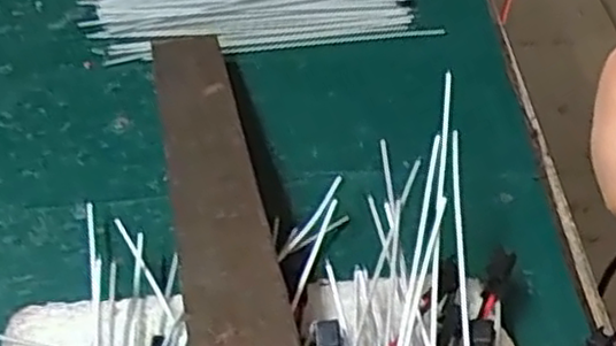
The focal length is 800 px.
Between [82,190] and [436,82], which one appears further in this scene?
[436,82]

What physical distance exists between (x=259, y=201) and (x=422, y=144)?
3.58 inches

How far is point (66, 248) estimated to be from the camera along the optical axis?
0.298 metres

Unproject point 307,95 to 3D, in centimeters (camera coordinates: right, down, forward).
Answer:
(0.0, -3.4, 36.1)

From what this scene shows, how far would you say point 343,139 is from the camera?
338mm

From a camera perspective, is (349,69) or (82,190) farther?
(349,69)

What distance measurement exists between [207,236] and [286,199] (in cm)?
6.5

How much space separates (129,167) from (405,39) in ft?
0.488

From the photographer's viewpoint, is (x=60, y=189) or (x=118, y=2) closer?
(x=60, y=189)

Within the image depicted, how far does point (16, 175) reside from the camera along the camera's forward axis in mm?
327

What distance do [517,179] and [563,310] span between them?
0.065m

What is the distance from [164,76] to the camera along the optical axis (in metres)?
0.344

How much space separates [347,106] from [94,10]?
13.9cm

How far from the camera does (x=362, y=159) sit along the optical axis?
1.080ft

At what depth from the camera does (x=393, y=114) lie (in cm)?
34.9

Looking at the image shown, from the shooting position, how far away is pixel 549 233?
0.299m

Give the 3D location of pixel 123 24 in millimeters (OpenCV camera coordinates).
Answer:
(-88, -71, 398)

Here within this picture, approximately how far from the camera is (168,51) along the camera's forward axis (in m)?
0.363

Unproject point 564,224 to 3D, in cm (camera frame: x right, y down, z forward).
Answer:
(10.6, 2.1, 32.3)

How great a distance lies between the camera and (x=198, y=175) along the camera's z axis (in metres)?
0.284

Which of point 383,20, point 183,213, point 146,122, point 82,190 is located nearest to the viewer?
point 183,213

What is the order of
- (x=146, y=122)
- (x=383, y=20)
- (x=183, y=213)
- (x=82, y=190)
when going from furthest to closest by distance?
(x=383, y=20), (x=146, y=122), (x=82, y=190), (x=183, y=213)

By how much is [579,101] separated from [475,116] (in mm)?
1360
